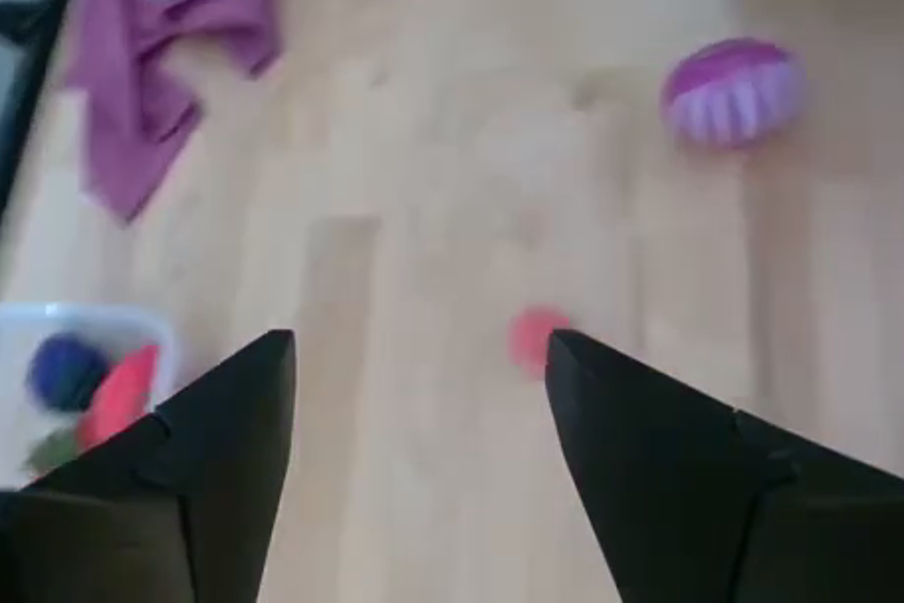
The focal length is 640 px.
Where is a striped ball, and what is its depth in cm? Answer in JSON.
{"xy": [734, 86], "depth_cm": 26.8}
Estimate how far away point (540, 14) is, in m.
0.378
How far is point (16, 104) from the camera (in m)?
0.558
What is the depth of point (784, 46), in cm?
31.2
